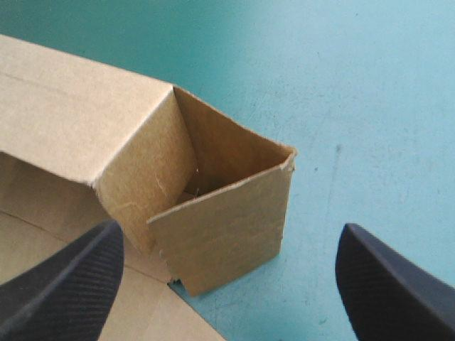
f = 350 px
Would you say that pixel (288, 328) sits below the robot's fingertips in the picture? Yes.
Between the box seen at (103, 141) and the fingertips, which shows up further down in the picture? The fingertips.
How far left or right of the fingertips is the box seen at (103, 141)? 9.4 cm to the left.
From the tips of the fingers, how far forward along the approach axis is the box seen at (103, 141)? 14.7 cm.
